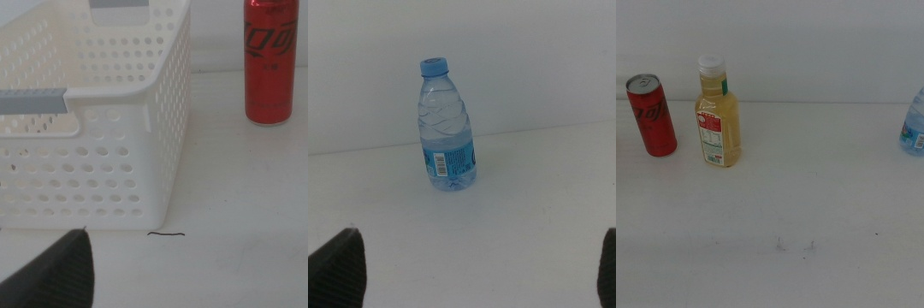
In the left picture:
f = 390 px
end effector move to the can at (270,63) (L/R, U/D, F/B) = right 73 millimetres, up 15 millimetres, forward 315 millimetres
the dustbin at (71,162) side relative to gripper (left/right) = left
